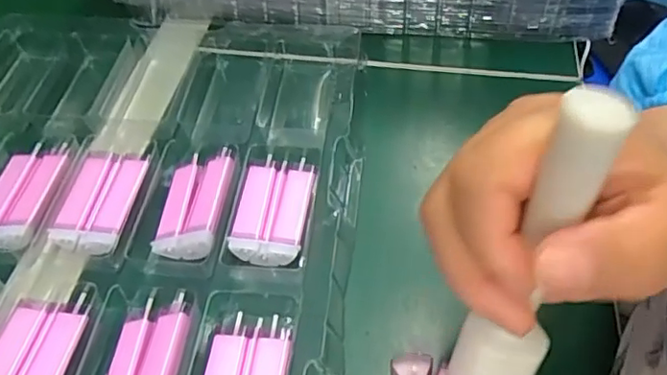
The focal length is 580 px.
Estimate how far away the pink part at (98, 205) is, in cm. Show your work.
Edges: (116, 155), (76, 250)
Real size ≈ 6.2 cm
Apparent size = sqrt((116 - 76)^2 + (250 - 155)^2) = 103 px
Depth = focal length * real size / apparent size = 580 * 6.2 / 103 = 34.9 cm
